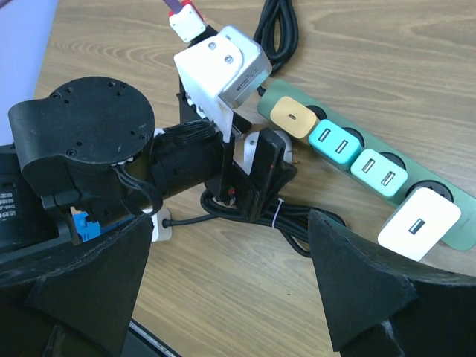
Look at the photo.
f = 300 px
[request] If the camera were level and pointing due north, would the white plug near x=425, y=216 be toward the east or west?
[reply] East
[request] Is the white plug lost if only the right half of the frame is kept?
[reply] No
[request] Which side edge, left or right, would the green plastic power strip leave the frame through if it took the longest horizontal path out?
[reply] Left
